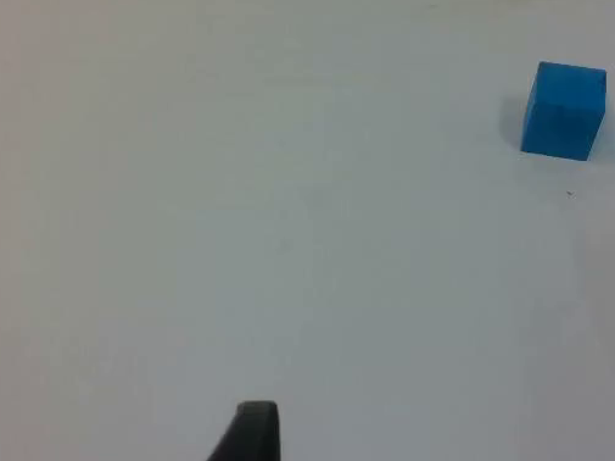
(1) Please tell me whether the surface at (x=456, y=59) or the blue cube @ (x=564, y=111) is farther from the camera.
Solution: Depth comparison of the surface at (x=456, y=59) and the blue cube @ (x=564, y=111): the farther is the surface at (x=456, y=59).
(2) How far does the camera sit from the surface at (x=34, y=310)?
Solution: In camera coordinates, the surface at (x=34, y=310) has a depth of 0.481 m.
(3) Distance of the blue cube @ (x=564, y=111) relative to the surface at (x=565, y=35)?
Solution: From the surface at (x=565, y=35) to the blue cube @ (x=564, y=111) it is 0.175 m.
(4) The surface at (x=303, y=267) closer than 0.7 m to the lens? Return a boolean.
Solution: True
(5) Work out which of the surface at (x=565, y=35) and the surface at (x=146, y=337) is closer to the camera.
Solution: Of the surface at (x=565, y=35) and the surface at (x=146, y=337), the one in front from the camera's view is the surface at (x=146, y=337).
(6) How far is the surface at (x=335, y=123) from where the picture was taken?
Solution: The camera is separated from the surface at (x=335, y=123) by 0.607 m.
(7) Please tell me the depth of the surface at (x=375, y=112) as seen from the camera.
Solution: In camera coordinates, the surface at (x=375, y=112) has a depth of 0.616 m.
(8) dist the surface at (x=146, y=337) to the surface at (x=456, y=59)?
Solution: The actual distance between the surface at (x=146, y=337) and the surface at (x=456, y=59) is close to 0.374 m.
